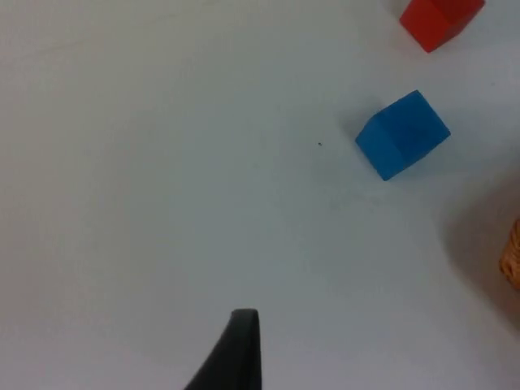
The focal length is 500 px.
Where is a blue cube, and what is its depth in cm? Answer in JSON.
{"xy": [402, 134], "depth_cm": 41.8}
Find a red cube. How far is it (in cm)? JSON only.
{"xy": [439, 19], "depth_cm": 48.1}
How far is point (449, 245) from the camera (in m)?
0.447
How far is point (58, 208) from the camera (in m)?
0.413
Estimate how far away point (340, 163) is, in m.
0.460
